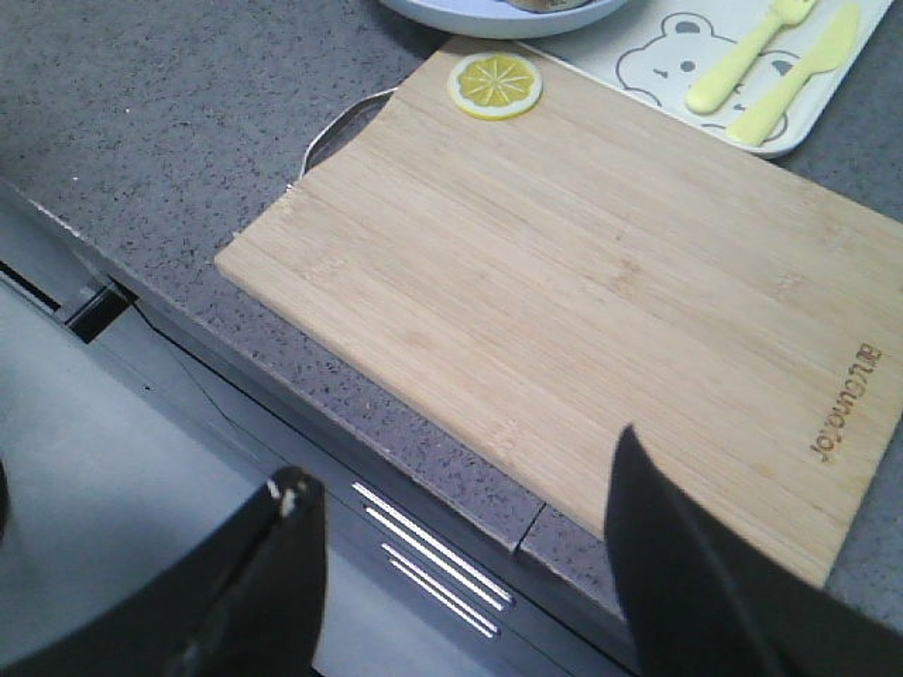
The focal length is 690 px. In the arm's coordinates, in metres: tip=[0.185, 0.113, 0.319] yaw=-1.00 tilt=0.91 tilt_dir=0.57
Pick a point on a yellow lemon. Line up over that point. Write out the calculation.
Yellow lemon: at (494, 85)
Spot straight below the gripper: (466, 656)
Error right in the image ≈ 0.025 m
Error up in the image ≈ 0.319 m
Image right, in the arm's axes = (cos(yaw), sin(yaw)) = (cos(-1.00), sin(-1.00)) = (0.540, -0.841)
Image up, in the arm's axes = (-sin(yaw), cos(yaw)) = (0.841, 0.540)
Move = error right · image right + error up · image up = 0.025 · (0.540, -0.841) + 0.319 · (0.841, 0.540) = (0.282, 0.151) m
Goal = tip + move = (0.185, 0.113) + (0.282, 0.151) = (0.467, 0.264) m
Distance to move = √(0.282² + 0.151²) = 0.320 m
Lined up to begin with (within 0.02 m)? 0.320 ≥ 0.02, so no
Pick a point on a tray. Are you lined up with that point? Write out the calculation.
Tray: at (651, 50)
Spot straight below the gripper: (466, 656)
Error right in the image ≈ 0.134 m
Error up in the image ≈ 0.369 m
Image right, in the arm's axes = (cos(yaw), sin(yaw)) = (cos(-1.00), sin(-1.00)) = (0.540, -0.841)
Image up, in the arm's axes = (-sin(yaw), cos(yaw)) = (0.841, 0.540)
Move = error right · image right + error up · image up = 0.134 · (0.540, -0.841) + 0.369 · (0.841, 0.540) = (0.383, 0.087) m
Goal = tip + move = (0.185, 0.113) + (0.383, 0.087) = (0.568, 0.200) m
Distance to move = √(0.383² + 0.087²) = 0.393 m
Lined up (within 0.02 m)? 0.393 ≥ 0.02, so no
